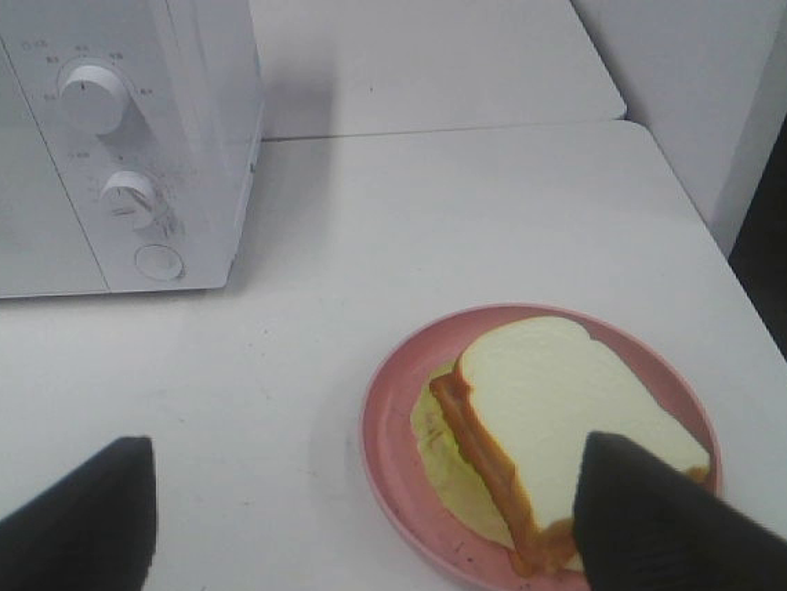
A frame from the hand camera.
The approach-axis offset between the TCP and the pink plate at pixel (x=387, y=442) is 275 millimeters.
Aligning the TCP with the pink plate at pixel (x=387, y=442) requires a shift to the right.
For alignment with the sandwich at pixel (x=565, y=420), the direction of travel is right.
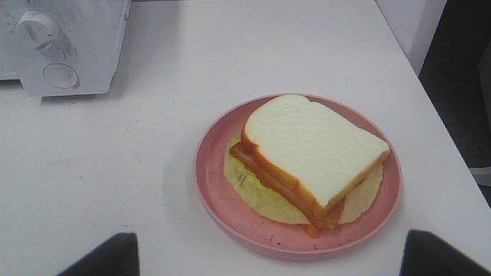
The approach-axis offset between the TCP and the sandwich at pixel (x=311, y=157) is 273 millimeters.
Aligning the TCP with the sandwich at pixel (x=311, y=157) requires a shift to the right.
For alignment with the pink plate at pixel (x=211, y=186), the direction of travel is left.
